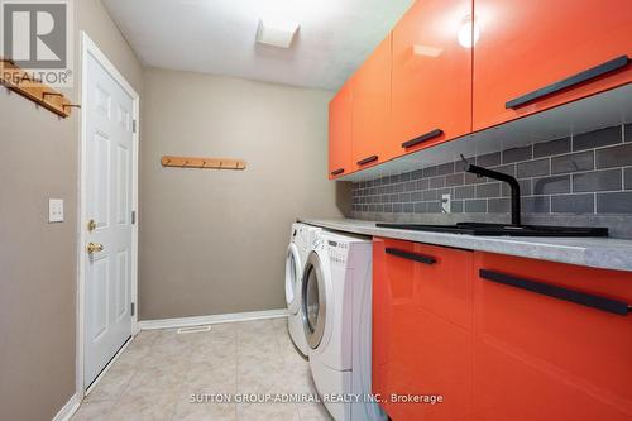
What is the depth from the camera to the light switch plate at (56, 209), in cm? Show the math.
Edges: (55, 198), (55, 222)
True size across the line of sight ≈ 11.3 cm
Apparent size = 222 − 198 = 24 px
Focal length ≈ 280 px
Distance from the camera = focal length × true size / apparent size = 280 × 11.3 / 24 = 131.8 cm
